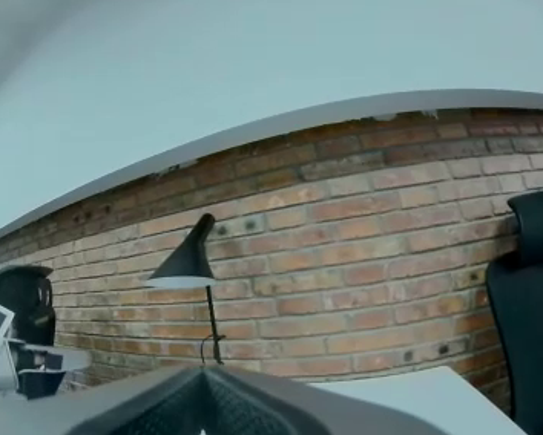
Query: How much distance lies between pixel 233,360 and pixel 247,325, point to point, in centimeters?
Result: About 12.2 cm.
Query: Find the distance between pixel 358,221 and pixel 229,161. Answer in centimeters.
Result: About 41.1 cm.
Query: I'd like to know which is nearer the camera: pixel 11,160 or pixel 247,325.
Result: Pixel 247,325.
Query: How do pixel 229,161 and pixel 233,360 compare, which is closer to the camera?
Result: Pixel 233,360.
Query: From the viewpoint of this shot, is pixel 263,175 under 100 cm away? (yes/no)
Result: Yes.
Query: If you measured straight from pixel 263,175 to pixel 148,262 with a ruler, what would you get, in centimeters?
Result: About 47.4 cm.
Query: Find the distance between pixel 358,221 and the camera. Answer in centimeters.
Result: About 64.9 cm.
